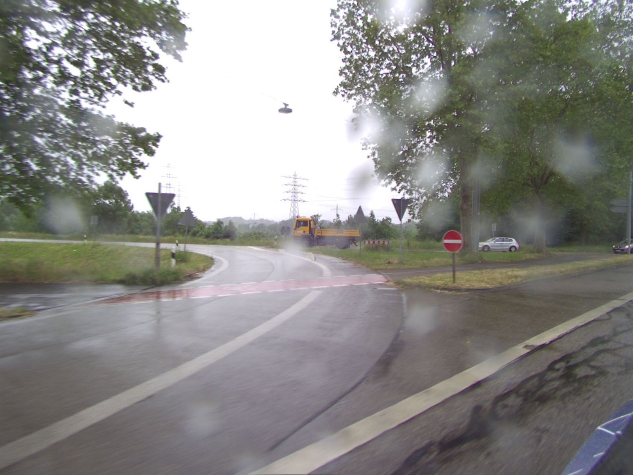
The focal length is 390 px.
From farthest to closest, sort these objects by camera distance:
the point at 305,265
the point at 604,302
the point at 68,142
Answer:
the point at 305,265 > the point at 68,142 > the point at 604,302

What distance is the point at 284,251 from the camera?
27874 millimetres

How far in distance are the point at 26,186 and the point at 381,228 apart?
41.9 meters

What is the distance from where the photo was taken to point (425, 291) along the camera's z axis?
10.2 metres

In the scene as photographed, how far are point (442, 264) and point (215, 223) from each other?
3584cm

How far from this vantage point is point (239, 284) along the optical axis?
1214cm

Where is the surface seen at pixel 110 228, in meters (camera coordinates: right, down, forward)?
(-30.03, -1.29, 55.51)

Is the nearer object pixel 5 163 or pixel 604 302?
pixel 604 302

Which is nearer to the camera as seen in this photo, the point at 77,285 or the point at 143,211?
the point at 77,285

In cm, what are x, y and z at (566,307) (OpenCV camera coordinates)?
(510, 137, 835)

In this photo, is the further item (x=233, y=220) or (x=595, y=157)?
(x=233, y=220)

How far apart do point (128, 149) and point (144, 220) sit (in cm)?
4748

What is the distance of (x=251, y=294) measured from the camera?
1003 cm

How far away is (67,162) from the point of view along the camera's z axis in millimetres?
13977

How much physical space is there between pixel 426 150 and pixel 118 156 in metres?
12.9

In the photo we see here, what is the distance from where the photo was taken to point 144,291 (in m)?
13.3

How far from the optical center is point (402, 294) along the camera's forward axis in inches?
443

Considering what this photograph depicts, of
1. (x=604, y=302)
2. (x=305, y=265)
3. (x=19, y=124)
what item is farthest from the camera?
(x=305, y=265)

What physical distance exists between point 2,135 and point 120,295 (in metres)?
5.89

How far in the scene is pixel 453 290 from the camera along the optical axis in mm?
10534

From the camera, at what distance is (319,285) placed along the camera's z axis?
11620 mm

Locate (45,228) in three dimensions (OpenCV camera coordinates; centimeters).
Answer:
(-4587, -137, 6401)

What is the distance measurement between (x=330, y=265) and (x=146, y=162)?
920cm
